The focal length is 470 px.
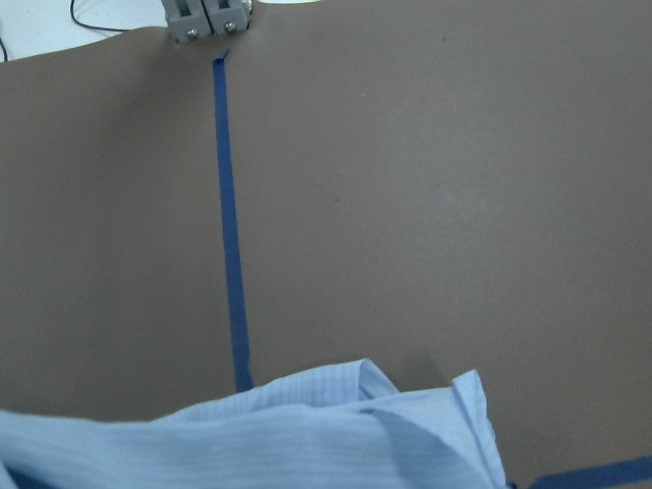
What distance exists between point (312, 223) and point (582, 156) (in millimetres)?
186

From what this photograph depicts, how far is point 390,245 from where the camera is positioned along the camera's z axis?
29.7 cm

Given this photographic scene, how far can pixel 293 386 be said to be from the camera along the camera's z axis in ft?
0.844

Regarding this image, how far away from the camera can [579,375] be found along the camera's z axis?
249 millimetres

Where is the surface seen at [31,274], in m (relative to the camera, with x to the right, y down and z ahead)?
(-0.197, 0.021, 0.313)

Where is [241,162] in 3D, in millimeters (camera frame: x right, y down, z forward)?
(-62, -58, 340)

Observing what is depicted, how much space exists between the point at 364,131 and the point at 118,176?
183 millimetres

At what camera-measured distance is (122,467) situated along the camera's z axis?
227mm

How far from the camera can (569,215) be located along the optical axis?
29.5cm

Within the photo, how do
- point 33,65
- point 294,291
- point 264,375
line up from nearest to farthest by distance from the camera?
point 264,375 < point 294,291 < point 33,65

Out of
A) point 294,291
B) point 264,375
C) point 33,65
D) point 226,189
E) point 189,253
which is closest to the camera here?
point 264,375

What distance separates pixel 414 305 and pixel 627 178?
0.542 feet

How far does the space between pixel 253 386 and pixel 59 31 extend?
583 mm

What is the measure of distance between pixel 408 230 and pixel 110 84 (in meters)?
0.280

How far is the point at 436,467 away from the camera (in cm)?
22.8

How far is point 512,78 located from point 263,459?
0.312 meters

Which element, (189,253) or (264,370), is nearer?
(264,370)

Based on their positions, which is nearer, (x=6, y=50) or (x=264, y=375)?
(x=264, y=375)

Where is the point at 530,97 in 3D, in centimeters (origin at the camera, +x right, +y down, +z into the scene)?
(14.8, -10.6, 34.4)

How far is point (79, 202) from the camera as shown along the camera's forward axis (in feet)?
1.107

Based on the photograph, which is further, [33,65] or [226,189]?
[33,65]

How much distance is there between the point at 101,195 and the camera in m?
0.338

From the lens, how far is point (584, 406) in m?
0.241
